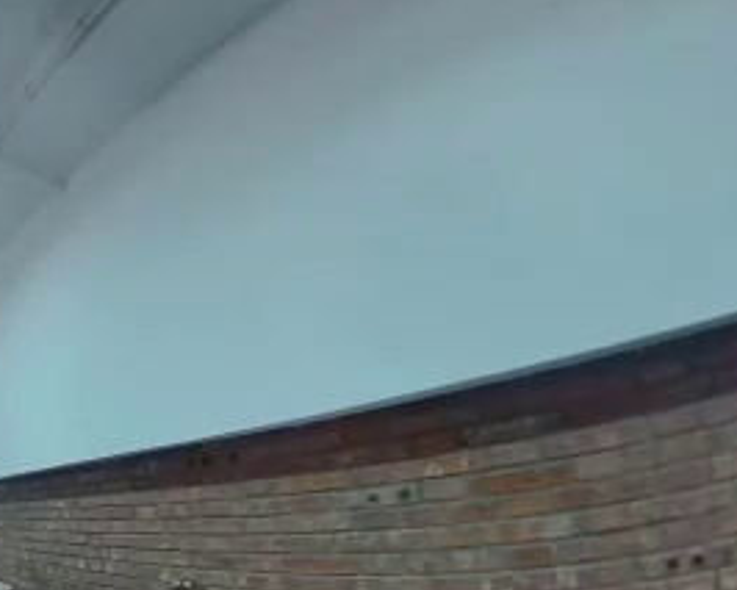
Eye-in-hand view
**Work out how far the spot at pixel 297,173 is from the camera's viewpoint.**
~1306 mm

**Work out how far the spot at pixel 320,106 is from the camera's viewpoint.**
~1366 mm

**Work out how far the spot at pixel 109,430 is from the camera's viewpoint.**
~1262 mm

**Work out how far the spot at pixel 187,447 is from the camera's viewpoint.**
~1285 mm

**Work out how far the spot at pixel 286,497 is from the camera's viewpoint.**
~1111 mm

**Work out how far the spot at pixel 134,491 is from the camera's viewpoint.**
~1296 mm

